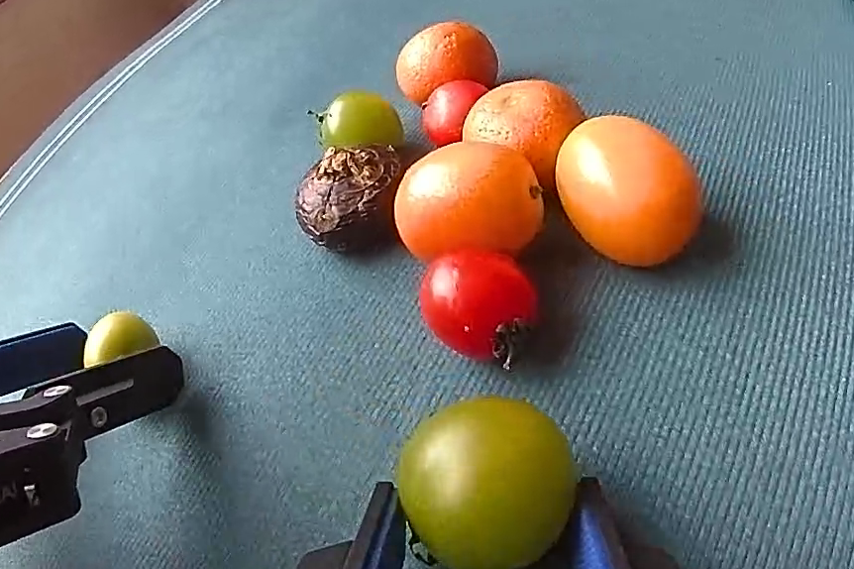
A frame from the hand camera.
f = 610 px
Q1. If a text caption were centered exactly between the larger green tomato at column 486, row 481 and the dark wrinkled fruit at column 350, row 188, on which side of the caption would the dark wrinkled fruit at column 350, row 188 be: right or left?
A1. left

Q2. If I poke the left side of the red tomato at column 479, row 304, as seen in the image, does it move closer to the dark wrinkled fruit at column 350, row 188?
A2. no

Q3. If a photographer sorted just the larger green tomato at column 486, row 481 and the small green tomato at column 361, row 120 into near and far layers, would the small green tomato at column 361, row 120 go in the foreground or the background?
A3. the background

